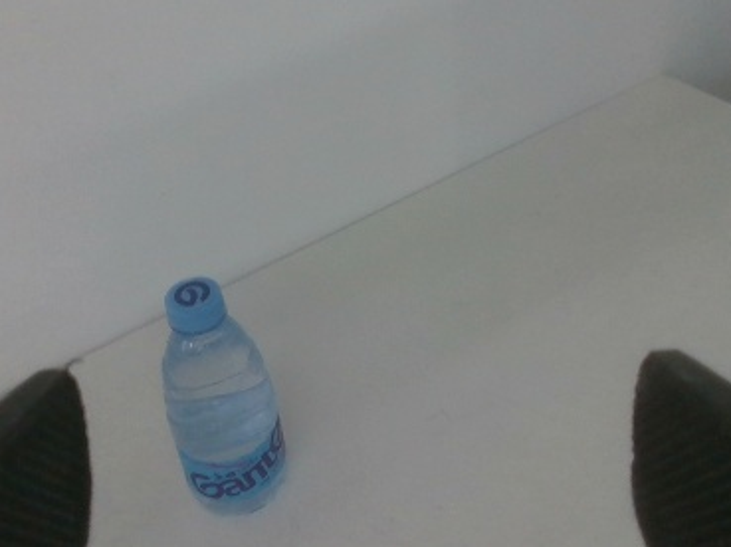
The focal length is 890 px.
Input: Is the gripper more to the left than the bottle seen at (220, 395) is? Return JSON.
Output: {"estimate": false}
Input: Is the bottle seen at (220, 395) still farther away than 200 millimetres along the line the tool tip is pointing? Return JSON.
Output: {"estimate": true}
